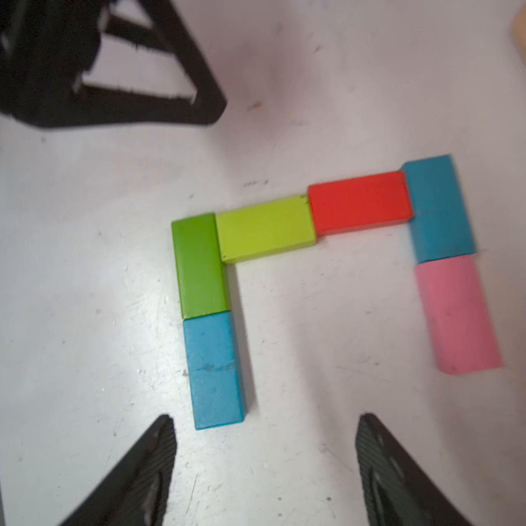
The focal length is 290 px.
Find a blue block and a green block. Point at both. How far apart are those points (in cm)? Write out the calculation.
Blue block: at (209, 331), depth ≈ 17.5 cm
Green block: at (264, 229), depth ≈ 18.0 cm
Difference across the image ≈ 6.6 cm
Depth difference = 18.0 − 17.5 = 0.5 cm
Distance = √(difference across the image² + depth difference²) = √(6.6² + 0.5²) = 6.6 cm
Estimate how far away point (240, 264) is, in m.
0.191
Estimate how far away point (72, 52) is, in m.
0.100
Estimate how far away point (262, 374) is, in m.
0.181
